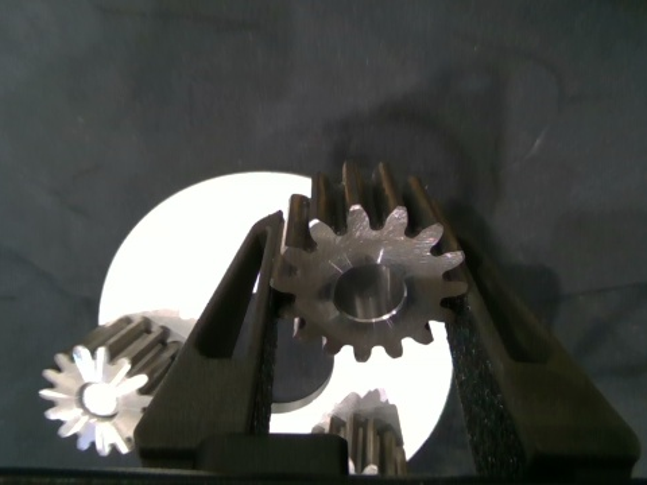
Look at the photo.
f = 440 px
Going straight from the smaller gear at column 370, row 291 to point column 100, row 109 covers 12.4 centimeters.
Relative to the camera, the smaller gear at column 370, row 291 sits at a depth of 9.8 centimeters.
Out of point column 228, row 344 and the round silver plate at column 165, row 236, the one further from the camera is the round silver plate at column 165, row 236.
